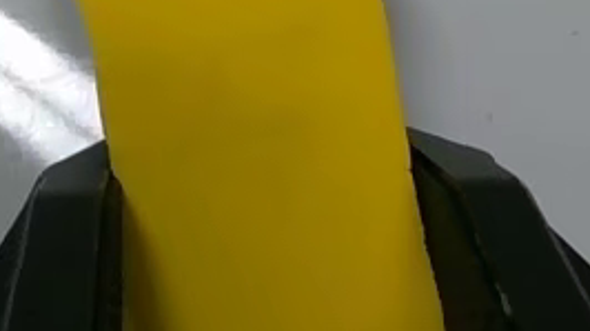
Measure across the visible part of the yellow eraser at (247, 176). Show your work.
True span: about 2.8 cm
Edges: (123, 194), (407, 154)
Apparent span = sqrt((407 - 123)^2 + (194 - 154)^2) = 287 px
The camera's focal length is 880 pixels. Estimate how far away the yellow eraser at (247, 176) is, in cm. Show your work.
Depth = focal length * true span / apparent span = 880 * 2.8 / 287 = 8.6 cm
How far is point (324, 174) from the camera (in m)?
0.087
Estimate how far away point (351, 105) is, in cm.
8.9
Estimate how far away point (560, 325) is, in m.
0.066
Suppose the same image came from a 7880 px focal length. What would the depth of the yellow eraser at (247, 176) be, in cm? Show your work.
Depth = focal length * true span / apparent span = 7880 * 2.8 / 287 = 76.9 cm
